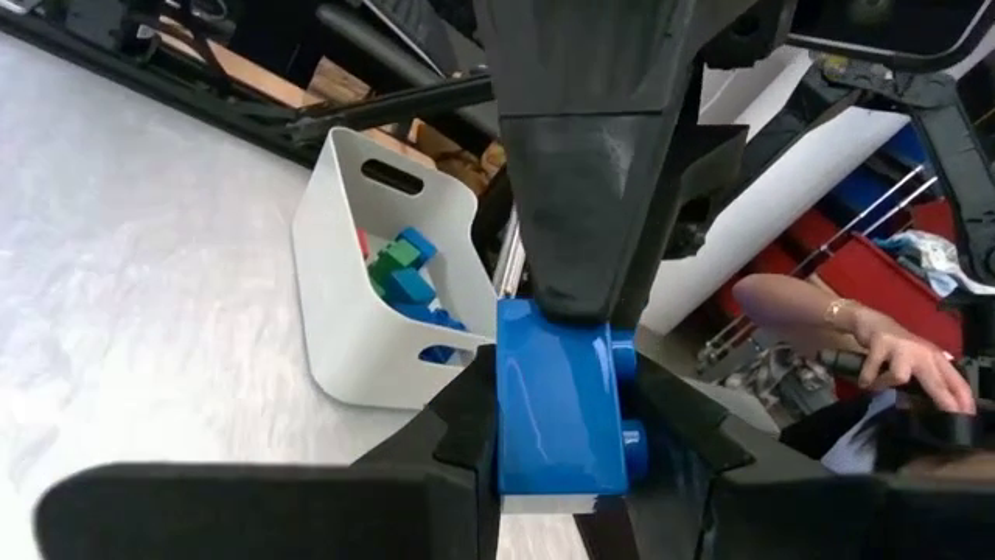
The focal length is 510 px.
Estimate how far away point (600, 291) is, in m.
0.087
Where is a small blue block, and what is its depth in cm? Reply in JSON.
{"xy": [406, 287], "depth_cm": 37.6}
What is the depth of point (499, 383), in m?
0.083
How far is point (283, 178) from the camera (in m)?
0.438
